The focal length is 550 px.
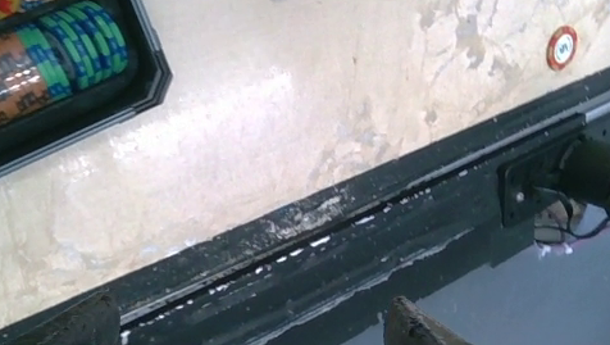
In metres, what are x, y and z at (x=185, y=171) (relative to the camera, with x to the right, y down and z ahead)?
(-0.081, -0.001, 0.370)

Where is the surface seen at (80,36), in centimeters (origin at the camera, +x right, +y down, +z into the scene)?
(-11.1, -6.7, 27.1)

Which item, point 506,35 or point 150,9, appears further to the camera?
point 506,35

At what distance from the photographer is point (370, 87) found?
1.422ft

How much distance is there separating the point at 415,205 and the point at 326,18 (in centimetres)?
18.9

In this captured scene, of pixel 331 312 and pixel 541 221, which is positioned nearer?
pixel 331 312

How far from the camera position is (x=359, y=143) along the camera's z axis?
1.459ft

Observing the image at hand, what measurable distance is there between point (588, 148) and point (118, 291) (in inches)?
18.28

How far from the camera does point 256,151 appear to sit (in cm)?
39.6

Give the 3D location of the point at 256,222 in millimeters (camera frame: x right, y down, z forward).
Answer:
(-37, 38, 414)

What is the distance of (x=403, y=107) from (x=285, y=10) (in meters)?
0.135

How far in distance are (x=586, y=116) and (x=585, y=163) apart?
2.72 inches

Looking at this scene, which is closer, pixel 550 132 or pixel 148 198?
pixel 148 198

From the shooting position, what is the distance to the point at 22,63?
259mm

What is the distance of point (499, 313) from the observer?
0.611 m

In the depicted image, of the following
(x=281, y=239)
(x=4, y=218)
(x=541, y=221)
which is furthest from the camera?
(x=541, y=221)

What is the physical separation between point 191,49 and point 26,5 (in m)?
0.106

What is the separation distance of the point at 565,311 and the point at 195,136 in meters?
0.548

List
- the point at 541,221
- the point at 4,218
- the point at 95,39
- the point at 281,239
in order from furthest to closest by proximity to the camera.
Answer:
the point at 541,221, the point at 281,239, the point at 4,218, the point at 95,39

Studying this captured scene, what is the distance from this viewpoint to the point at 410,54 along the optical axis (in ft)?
1.462

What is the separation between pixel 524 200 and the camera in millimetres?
566

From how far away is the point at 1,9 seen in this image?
0.849ft

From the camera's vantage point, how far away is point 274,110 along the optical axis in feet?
1.293
